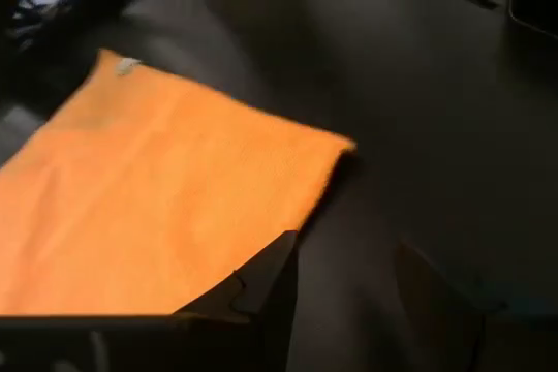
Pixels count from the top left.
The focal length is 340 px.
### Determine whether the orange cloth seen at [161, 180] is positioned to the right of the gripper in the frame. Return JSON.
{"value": false}

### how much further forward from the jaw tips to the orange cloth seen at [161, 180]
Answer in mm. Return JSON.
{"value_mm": 110}

